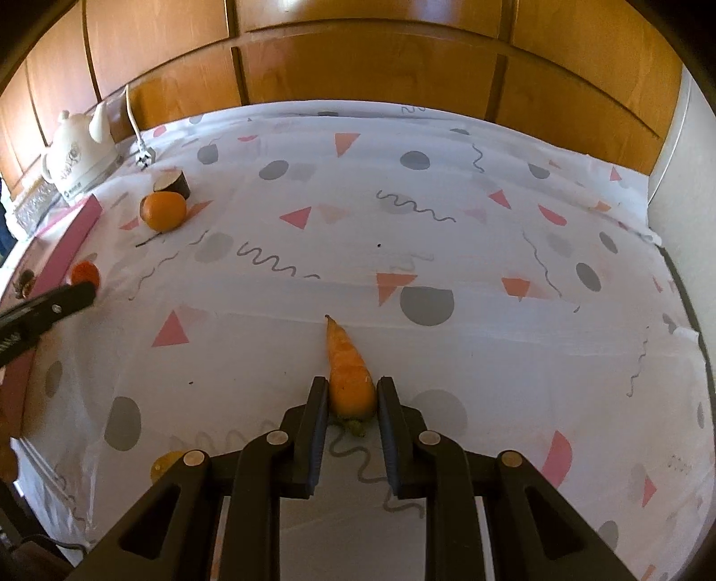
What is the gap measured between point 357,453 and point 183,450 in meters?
0.085

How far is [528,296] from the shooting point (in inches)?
6.18

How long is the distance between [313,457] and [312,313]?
87 mm

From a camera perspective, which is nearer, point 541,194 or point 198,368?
point 198,368

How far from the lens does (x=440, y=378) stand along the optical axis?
12.9 cm

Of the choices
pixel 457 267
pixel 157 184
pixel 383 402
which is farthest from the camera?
pixel 157 184

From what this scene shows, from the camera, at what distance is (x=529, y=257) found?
0.586ft

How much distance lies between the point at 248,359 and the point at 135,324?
9.3cm

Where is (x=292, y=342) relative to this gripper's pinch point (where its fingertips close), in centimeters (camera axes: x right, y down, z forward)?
(-3.2, -2.0, 1.1)

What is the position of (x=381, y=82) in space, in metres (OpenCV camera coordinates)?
(0.043, -0.330, 0.292)

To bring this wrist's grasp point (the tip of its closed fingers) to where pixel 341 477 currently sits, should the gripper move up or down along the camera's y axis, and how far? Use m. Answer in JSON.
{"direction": "down", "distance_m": 0.035}

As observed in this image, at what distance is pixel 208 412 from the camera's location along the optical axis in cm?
11.6

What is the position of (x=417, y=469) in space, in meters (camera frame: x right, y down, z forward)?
(0.019, 0.047, 0.070)

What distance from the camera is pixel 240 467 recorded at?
0.064 meters

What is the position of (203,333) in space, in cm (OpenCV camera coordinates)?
(-8.5, 1.3, 14.2)

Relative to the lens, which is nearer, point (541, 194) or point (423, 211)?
point (423, 211)

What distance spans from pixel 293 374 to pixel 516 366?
119 millimetres

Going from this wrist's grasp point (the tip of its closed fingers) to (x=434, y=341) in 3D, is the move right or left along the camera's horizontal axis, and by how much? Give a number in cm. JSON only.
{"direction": "right", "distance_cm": 4.2}

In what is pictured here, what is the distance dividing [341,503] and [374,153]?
0.279 metres

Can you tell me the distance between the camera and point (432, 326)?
0.477ft

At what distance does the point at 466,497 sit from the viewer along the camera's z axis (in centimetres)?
5.3

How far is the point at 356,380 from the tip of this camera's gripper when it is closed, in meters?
0.017

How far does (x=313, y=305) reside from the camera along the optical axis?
154mm

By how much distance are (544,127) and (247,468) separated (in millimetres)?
514

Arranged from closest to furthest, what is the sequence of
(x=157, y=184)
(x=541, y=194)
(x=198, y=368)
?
1. (x=198, y=368)
2. (x=157, y=184)
3. (x=541, y=194)

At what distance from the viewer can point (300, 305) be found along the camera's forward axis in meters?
0.154

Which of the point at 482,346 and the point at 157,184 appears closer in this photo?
the point at 482,346
